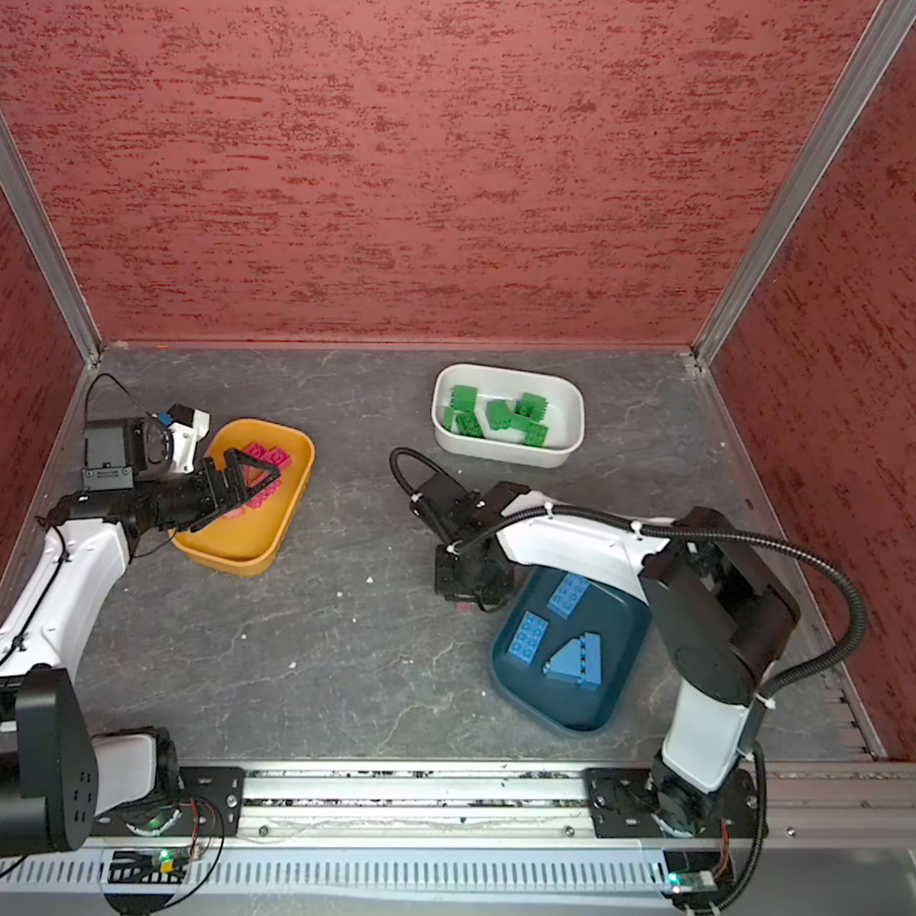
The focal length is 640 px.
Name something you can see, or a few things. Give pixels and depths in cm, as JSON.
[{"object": "green long brick", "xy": [465, 422], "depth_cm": 110.8}, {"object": "green brick", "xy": [532, 407], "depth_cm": 111.1}, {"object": "yellow plastic bin", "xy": [262, 532], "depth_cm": 100.2}, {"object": "white plastic bin", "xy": [565, 419], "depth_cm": 113.2}]
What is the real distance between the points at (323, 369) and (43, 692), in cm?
84.9
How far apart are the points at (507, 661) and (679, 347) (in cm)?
76.0
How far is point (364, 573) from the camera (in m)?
0.950
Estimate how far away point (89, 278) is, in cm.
116.9
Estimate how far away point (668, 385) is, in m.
1.207
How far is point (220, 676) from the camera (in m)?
0.846
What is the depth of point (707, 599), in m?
0.487
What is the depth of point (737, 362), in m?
1.197
